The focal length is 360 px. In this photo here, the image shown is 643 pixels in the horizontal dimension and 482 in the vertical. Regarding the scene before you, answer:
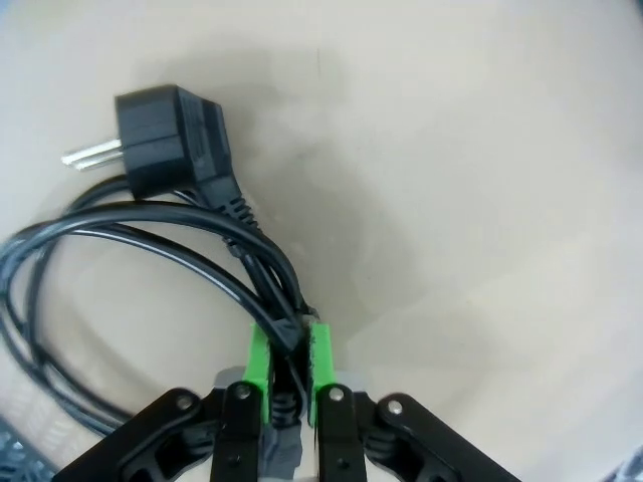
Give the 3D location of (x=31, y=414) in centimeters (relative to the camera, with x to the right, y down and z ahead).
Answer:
(-19.7, 11.3, 17.2)

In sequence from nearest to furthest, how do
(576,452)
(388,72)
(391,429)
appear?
(391,429) → (388,72) → (576,452)

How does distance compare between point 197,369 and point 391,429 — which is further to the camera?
point 197,369

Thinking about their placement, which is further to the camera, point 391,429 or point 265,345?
point 265,345

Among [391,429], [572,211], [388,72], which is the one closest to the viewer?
[391,429]

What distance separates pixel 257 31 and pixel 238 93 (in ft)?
0.081

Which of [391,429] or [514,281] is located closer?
[391,429]

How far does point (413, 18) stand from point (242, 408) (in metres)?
0.144

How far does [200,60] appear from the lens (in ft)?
0.387

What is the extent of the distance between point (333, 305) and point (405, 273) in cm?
3.4

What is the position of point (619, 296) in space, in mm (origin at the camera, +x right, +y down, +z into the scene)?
(180, 29, 167)

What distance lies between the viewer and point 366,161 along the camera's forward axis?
0.135 m

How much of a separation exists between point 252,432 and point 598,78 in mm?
201

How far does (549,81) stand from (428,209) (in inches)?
3.22

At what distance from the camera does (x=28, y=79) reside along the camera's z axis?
0.362 feet

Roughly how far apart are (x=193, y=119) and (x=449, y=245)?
111mm

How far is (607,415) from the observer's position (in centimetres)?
20.8

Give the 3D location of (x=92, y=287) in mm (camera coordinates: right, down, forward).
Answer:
(-105, 18, 145)

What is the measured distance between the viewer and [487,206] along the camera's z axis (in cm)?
14.4

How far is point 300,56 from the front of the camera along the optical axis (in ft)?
0.396

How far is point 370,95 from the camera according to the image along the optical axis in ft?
0.417

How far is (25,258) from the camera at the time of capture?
129mm

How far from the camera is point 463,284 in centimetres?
15.6
